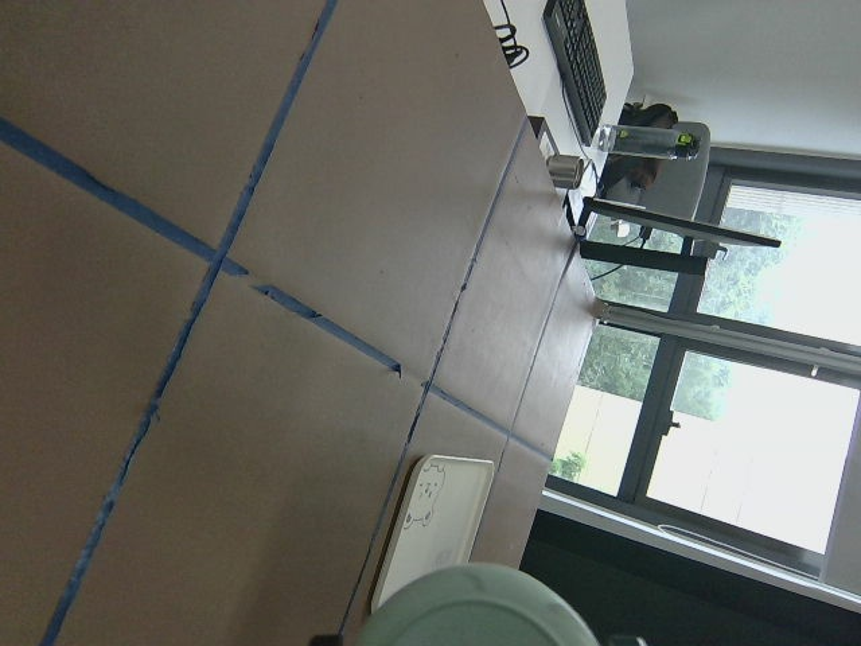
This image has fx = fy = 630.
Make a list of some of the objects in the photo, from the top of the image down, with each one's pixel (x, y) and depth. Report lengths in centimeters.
1. black keyboard: [568, 27]; 118.8 cm
2. white rectangular tray: [437, 521]; 91.5 cm

